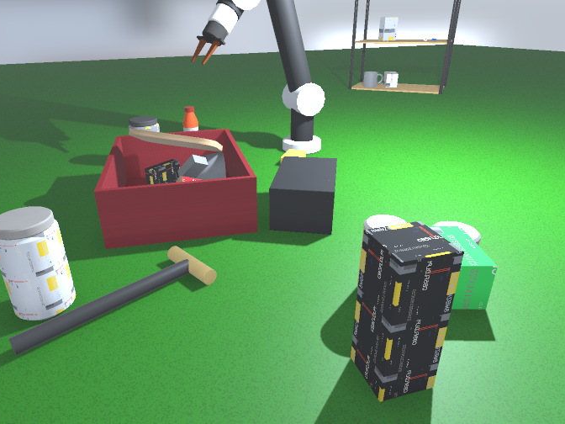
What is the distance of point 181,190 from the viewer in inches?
30.00

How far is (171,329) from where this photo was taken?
0.574 metres

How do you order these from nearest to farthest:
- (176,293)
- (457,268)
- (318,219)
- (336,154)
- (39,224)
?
1. (457,268)
2. (39,224)
3. (176,293)
4. (318,219)
5. (336,154)

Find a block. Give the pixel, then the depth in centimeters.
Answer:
(192,166), 85.0 centimeters

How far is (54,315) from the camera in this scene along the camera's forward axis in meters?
0.586

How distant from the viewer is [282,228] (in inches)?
33.20

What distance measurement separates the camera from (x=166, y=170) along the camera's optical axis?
0.990m

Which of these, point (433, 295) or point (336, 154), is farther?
point (336, 154)

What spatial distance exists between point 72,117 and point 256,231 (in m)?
1.433

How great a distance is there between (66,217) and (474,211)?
91.2 cm

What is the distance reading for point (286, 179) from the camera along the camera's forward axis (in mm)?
853

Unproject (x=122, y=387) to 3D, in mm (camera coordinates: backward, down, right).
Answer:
(-481, 210, -193)

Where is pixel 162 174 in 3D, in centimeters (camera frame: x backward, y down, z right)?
(-98.4, -9.2, -29.3)

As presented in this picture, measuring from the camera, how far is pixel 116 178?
923 mm

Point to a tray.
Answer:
(176,139)

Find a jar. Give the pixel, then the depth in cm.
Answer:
(33, 262), 54.1 cm

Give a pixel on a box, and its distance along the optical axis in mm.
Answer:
[403,307], 421 mm

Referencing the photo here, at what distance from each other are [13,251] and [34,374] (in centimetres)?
16.1

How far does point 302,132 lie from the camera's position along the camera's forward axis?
4.305 feet

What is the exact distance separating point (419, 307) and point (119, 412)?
0.348 metres

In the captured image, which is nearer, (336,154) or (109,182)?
(109,182)
